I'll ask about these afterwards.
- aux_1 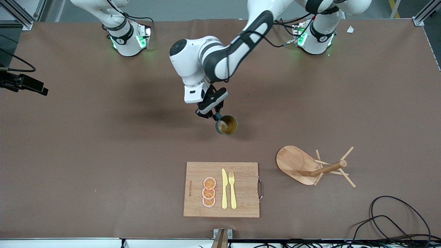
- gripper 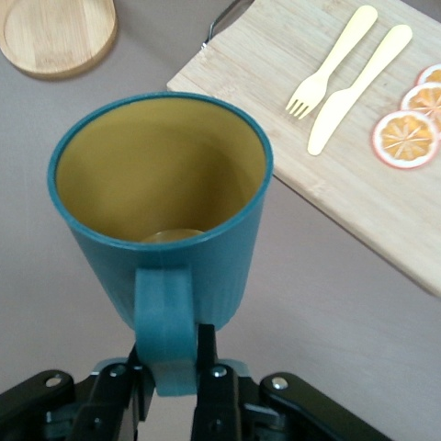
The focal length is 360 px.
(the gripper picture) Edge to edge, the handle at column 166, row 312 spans 1.8 centimeters.
